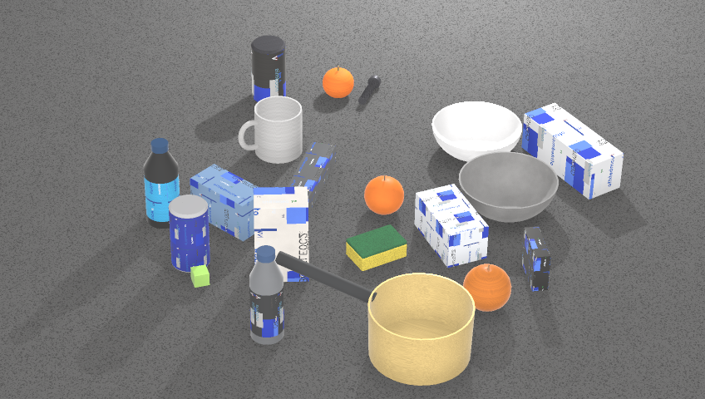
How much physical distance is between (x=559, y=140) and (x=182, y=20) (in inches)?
35.92

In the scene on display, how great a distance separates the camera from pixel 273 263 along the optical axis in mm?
2968

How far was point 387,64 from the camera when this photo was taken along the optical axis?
12.299 feet

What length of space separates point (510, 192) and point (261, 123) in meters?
0.469

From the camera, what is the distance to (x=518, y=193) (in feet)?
11.090

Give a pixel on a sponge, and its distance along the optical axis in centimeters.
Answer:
[376, 248], 319.6 centimeters

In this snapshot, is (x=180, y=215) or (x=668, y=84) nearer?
(x=180, y=215)

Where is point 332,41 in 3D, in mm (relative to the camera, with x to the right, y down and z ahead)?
(-41, -322, 3820)

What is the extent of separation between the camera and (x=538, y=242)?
3.151 m

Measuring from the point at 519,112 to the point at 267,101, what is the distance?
498 mm

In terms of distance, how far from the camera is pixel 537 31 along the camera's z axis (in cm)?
386.3

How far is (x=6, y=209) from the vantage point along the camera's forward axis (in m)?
3.331

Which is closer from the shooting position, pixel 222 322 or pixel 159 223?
pixel 222 322

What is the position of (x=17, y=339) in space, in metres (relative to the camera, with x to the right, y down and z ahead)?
(-0.542, 0.227, 3.040)

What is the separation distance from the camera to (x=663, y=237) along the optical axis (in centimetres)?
328.8

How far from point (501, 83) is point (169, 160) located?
784mm

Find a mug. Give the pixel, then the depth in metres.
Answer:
[275,130], 3.416 metres

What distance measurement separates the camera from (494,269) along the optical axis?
3.087 m

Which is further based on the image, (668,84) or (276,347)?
(668,84)
